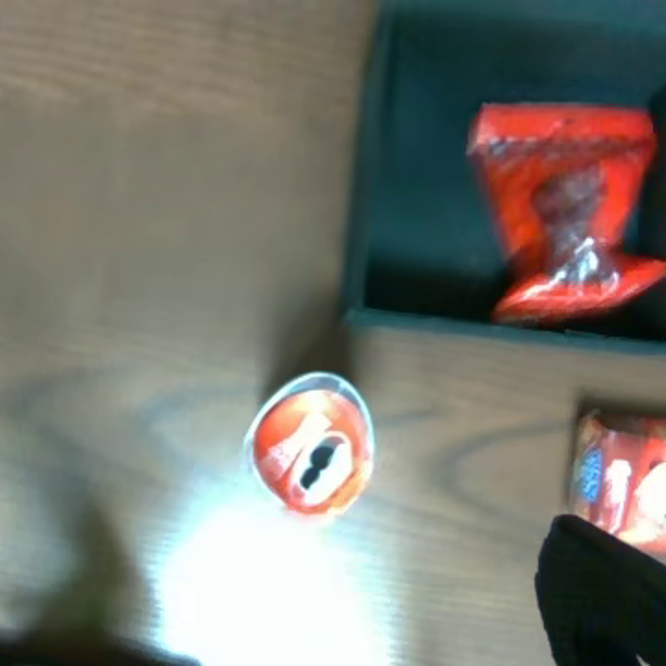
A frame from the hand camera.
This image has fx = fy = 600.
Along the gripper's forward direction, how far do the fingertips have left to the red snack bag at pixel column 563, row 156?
approximately 31.5 centimetres
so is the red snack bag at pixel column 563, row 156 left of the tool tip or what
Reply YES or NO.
NO
